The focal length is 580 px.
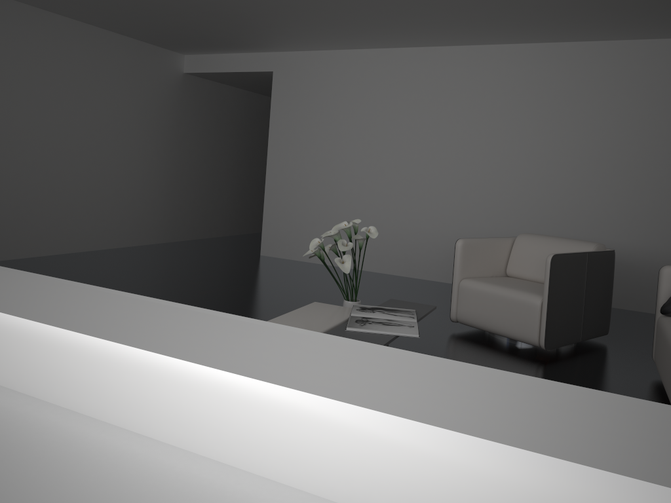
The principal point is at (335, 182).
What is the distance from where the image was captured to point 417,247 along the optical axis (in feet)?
20.4

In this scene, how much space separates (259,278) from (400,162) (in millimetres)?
1998

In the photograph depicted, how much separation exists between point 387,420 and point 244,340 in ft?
0.51

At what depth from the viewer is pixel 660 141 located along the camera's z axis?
5.24 metres

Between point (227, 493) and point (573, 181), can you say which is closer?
point (227, 493)

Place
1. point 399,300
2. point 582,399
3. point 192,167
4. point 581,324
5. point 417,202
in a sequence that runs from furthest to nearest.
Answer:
point 192,167 > point 417,202 > point 581,324 > point 399,300 > point 582,399

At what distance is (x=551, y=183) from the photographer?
5641mm

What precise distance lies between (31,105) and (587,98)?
5437 millimetres

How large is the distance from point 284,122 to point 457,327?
3608 millimetres

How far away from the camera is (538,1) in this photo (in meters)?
4.45

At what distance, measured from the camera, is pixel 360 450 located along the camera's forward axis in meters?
0.34

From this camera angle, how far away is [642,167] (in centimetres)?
530

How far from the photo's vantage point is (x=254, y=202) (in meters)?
9.40

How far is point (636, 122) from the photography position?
5.33 m

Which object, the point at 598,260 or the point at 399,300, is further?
the point at 598,260

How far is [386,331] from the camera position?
2771mm

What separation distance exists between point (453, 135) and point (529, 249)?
77.8 inches

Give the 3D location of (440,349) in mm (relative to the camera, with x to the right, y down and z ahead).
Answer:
(667, 1061, 3660)

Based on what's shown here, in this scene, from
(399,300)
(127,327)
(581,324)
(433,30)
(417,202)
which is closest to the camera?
(127,327)

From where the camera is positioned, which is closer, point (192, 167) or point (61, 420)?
point (61, 420)

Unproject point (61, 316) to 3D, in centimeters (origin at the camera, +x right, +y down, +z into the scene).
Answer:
(-23, 11, 48)

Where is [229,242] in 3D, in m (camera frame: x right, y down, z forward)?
(-1.48, 0.84, 8.07)

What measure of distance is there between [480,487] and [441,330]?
3985 millimetres
